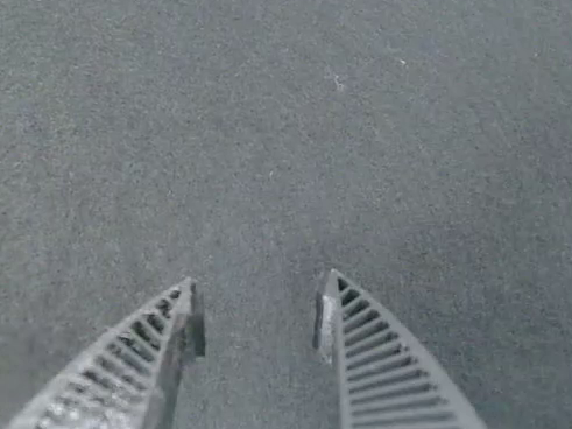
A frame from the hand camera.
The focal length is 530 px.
Q: Is the distance from the camera to pixel (347, 338) smaller than the distance from the camera to pixel (299, 295)?
1. No
2. Yes
A: 2
Q: what is distance of pixel (558, 297) to the camera
1. 555 millimetres
2. 979 millimetres
3. 315 millimetres
4. 179 millimetres
A: 4
Q: If I'm looking through this camera, how far away is pixel (308, 195)?
1. 193 millimetres
2. 332 millimetres
A: 1
Q: Depth reading at pixel (414, 138)?
1. 100 millimetres
2. 200 millimetres
3. 141 millimetres
4. 283 millimetres
A: 2
Q: Give me the depth of pixel (287, 182).
1. 89 millimetres
2. 195 millimetres
A: 2
Q: Where along the depth axis is pixel (225, 288), counting from the camera?
1. 182 millimetres
2. 107 millimetres
3. 518 millimetres
4. 307 millimetres
A: 1
